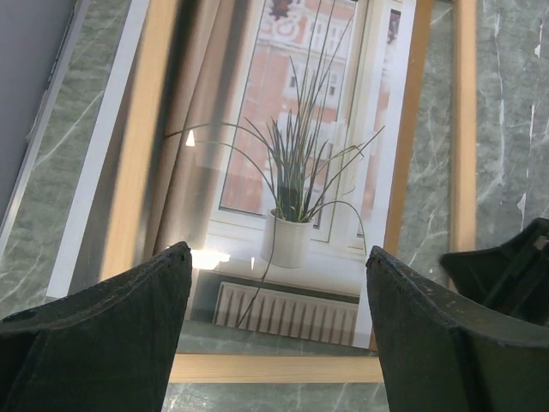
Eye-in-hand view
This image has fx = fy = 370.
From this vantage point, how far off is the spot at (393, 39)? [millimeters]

406 mm.

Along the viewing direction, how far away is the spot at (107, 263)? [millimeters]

343 mm.

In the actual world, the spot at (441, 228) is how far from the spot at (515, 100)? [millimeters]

184 mm.

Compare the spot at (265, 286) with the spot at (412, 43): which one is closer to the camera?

The spot at (265, 286).

